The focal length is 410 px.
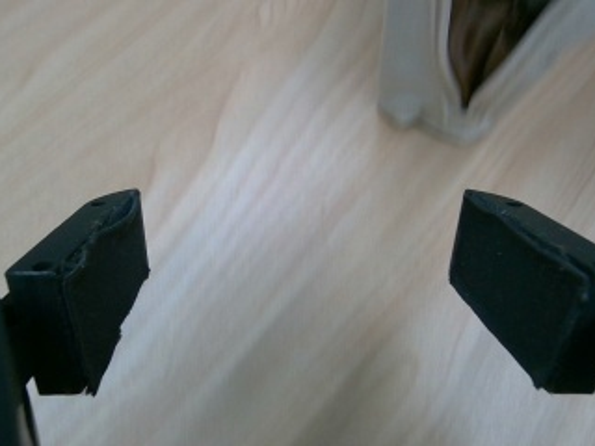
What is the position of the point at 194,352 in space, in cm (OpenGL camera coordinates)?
(-3.5, -4.4, -13.5)

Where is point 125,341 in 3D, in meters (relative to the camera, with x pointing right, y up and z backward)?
(-0.060, -0.041, -0.137)

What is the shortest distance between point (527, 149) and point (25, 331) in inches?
7.06

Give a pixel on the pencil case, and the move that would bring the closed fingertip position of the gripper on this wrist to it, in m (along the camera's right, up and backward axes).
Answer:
(445, 64), offset (0.065, 0.063, -0.068)

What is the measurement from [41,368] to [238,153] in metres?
0.122

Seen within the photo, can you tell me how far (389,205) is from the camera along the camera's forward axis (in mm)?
159

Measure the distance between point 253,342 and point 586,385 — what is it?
9.3 cm

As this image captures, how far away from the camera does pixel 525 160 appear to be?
0.545ft

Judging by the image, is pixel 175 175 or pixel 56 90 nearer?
pixel 175 175

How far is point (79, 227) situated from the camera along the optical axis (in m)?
0.076

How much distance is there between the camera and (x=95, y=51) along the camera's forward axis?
20.9 cm

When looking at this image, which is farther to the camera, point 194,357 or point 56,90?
point 56,90

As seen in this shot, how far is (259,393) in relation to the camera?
0.129m

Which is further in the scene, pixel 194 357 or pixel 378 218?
pixel 378 218

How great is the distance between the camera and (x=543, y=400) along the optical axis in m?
0.126

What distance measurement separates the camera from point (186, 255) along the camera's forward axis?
0.496 feet

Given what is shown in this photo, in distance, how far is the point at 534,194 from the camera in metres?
0.159

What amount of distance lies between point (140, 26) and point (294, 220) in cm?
14.9
